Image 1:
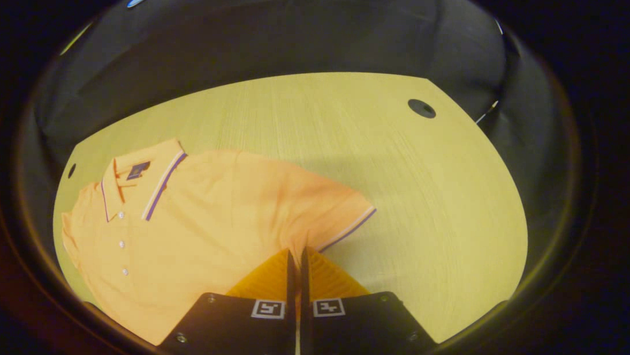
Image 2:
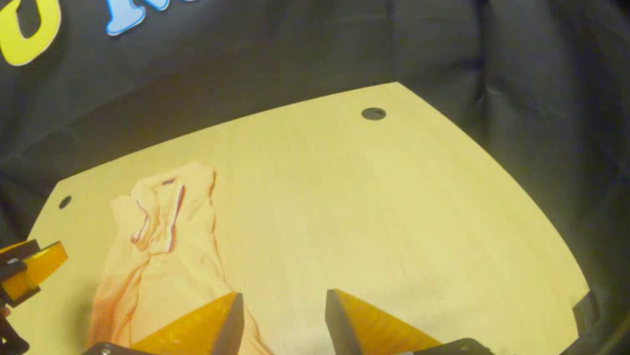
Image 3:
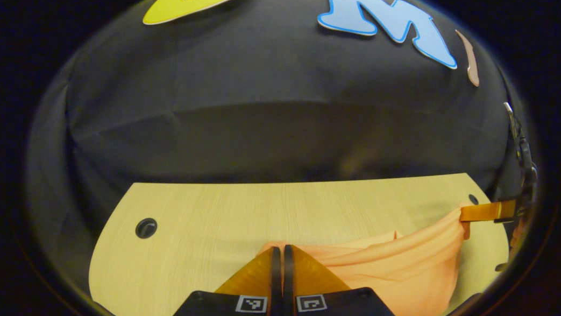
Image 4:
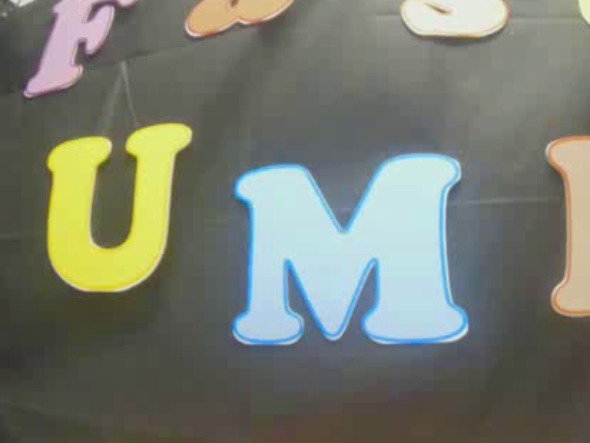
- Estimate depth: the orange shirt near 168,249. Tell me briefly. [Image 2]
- Estimated at 33.2 cm.
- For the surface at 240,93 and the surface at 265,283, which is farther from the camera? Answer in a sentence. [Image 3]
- I think the surface at 240,93.
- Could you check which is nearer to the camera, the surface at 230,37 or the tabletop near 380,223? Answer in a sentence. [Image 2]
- The tabletop near 380,223 is closer.
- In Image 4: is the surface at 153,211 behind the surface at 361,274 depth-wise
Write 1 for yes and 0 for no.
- 1
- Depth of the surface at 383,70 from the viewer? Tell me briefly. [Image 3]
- 29.0 cm.
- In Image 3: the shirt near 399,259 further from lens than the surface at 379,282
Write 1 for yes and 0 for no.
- 1
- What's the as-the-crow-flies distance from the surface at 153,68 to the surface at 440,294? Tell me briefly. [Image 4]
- Estimated: 75.4 cm.
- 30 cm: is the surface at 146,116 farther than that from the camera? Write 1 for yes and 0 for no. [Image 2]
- 1
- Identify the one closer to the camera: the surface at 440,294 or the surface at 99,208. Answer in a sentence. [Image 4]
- The surface at 440,294 is closer.
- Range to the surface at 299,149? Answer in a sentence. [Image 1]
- I'd say 20.5 cm.
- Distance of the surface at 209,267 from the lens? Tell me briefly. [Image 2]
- Looks like 31.1 cm.
